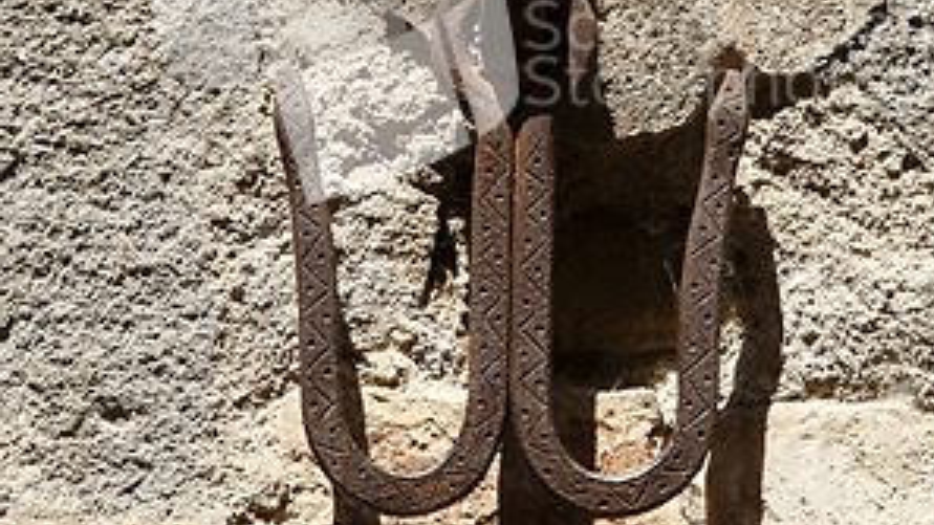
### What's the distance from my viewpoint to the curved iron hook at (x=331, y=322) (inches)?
around 21.5 inches

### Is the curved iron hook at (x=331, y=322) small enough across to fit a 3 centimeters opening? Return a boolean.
false

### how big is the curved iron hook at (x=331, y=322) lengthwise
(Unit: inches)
around 4.2 inches

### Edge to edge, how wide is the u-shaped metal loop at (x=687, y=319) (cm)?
around 4.8 centimeters

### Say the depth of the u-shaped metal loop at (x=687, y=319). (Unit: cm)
around 54.6 centimeters

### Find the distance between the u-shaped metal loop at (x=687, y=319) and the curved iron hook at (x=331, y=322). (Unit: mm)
around 83 millimeters

